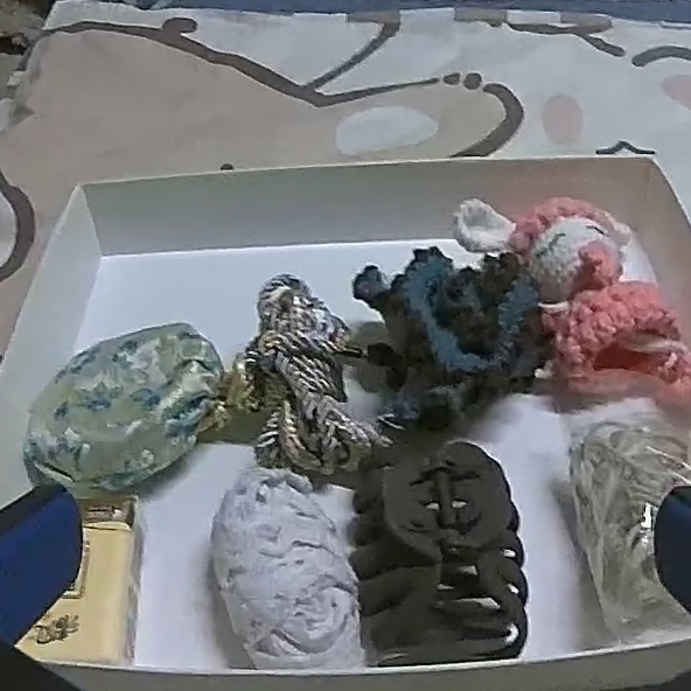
(1) If the image were cropped to keep only x >= width / 2, would the floral pouch be cut out?
Solution: yes
(2) If the floral pouch were pushed directly toward the centre of the photo, which way would it move in the image, left or right?
Solution: right
(3) Using top-left origin pixel coordinates, which of the dark blue scrunchie at (x=453, y=327) or the pale scrunchie at (x=284, y=566) has the minimum vertical coordinate?
Solution: the dark blue scrunchie
